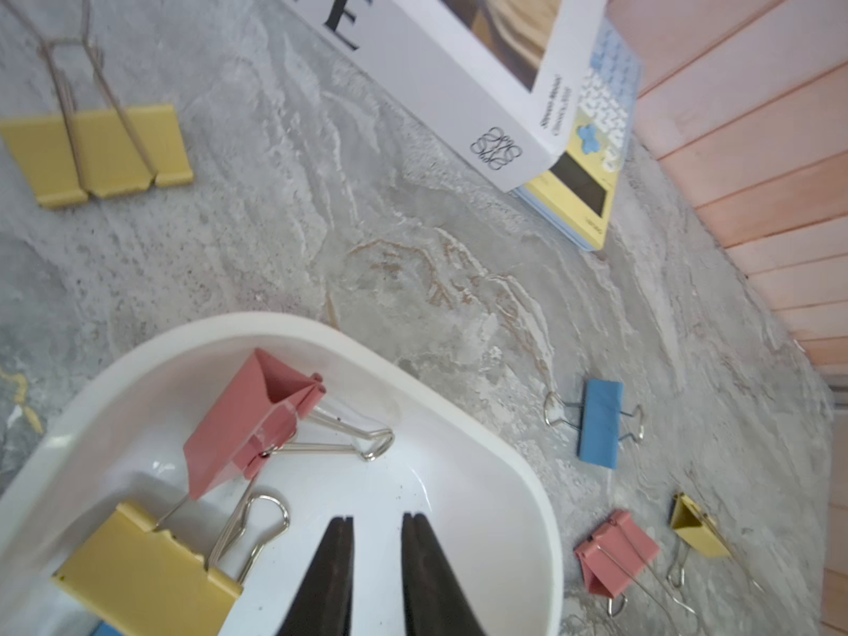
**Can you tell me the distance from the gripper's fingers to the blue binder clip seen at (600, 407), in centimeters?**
approx 18.6 centimeters

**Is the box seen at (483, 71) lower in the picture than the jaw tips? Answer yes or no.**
No.

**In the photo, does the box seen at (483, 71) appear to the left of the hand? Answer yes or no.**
no

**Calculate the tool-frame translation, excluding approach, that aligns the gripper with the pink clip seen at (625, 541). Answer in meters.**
Aligning the claw with the pink clip seen at (625, 541) in the gripper's own frame takes 0.154 meters right and 0.124 meters down.

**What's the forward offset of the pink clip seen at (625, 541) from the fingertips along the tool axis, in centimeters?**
7.8 centimeters in the pointing direction.

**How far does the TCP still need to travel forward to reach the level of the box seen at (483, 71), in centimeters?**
Around 13.0 centimeters to go.

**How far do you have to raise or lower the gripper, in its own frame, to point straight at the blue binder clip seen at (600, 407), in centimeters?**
It's 5.4 centimeters down.

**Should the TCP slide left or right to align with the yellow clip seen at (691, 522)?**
It's right for the yellow clip seen at (691, 522).

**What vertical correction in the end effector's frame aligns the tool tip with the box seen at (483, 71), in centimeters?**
In the gripper frame, the vertical correction needed to align with the box seen at (483, 71) is 11.1 centimeters up.

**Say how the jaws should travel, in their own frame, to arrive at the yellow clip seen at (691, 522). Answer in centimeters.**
Move 22.9 centimeters right, 14.8 centimeters down and 10.8 centimeters forward.

